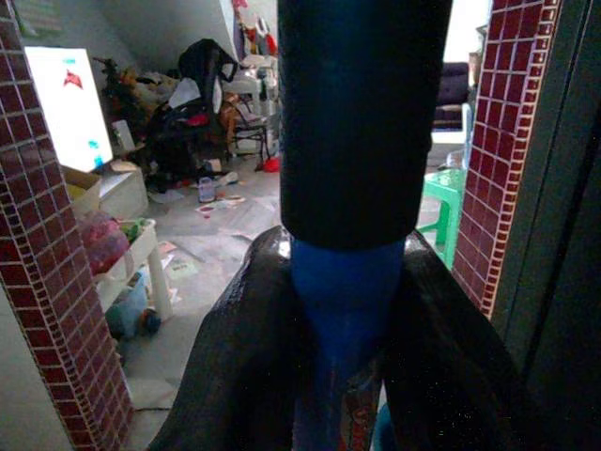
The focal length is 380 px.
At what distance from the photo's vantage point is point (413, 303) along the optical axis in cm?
6.7

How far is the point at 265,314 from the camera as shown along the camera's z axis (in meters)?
0.062

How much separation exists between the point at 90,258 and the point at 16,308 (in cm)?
28.4

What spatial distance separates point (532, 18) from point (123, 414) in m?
1.246

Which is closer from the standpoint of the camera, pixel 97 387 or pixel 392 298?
pixel 392 298

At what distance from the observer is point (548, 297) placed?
755 millimetres

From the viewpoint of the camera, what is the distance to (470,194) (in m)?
0.833

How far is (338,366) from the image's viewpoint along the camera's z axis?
0.239 feet

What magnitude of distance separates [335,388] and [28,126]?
83.3 centimetres

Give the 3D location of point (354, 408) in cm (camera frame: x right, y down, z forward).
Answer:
(1.1, 4.0, 8.1)

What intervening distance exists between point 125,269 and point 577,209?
1.096 meters

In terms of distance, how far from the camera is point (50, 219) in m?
0.750

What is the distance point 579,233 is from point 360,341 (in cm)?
77.6

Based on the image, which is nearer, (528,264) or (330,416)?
(330,416)

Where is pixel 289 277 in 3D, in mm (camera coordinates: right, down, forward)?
(-2, 10, 72)

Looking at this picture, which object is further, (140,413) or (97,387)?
(140,413)

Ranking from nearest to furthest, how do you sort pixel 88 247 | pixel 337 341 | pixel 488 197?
pixel 337 341
pixel 488 197
pixel 88 247

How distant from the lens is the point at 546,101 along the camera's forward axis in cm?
61.2

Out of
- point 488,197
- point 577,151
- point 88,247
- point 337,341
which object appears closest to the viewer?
point 337,341

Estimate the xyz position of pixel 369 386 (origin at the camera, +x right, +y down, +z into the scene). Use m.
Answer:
(0.014, 0.033, 0.077)

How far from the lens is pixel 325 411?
0.275 ft

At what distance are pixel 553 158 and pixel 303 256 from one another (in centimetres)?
73.0

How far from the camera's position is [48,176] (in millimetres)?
751
